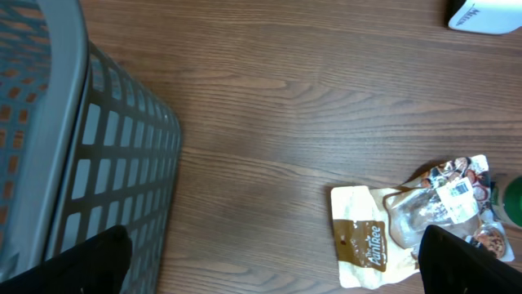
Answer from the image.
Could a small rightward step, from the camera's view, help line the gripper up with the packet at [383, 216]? yes
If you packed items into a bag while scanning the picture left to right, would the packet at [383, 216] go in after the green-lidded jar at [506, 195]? no
